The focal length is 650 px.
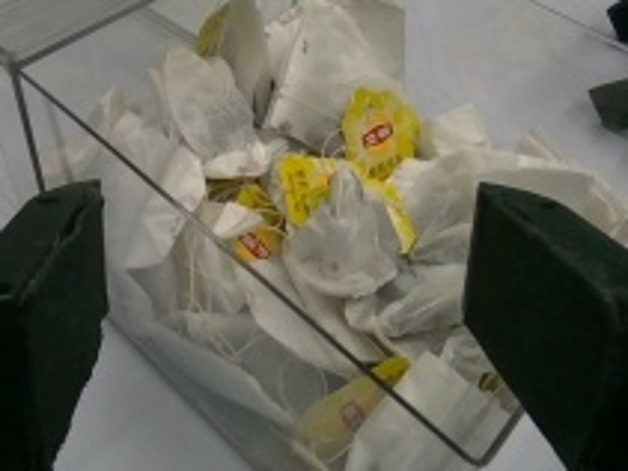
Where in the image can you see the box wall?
(84, 58)

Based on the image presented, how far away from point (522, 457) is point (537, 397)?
15.1 centimetres

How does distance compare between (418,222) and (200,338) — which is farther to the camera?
(418,222)

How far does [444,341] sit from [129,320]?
0.100 metres

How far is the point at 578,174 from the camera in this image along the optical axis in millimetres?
192

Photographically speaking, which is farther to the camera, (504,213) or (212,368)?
(212,368)

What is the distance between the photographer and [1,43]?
15.1cm

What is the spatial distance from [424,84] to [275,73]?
2.42 inches

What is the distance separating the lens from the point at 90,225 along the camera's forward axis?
90 millimetres

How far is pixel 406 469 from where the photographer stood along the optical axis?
158mm

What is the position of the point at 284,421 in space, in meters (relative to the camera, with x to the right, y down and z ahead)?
(-0.008, 0.048, 0.173)

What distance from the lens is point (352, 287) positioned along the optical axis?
0.567 ft

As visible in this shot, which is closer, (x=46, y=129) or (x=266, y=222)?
(x=46, y=129)

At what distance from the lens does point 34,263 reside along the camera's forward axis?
0.074 m

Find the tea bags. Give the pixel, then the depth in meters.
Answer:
(322, 222), 0.164 meters

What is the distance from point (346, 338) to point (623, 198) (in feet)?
0.370

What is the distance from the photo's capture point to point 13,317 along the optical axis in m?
0.067

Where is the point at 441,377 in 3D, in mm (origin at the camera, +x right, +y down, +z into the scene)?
(30, 34, 164)

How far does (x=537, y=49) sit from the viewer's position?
0.220 meters
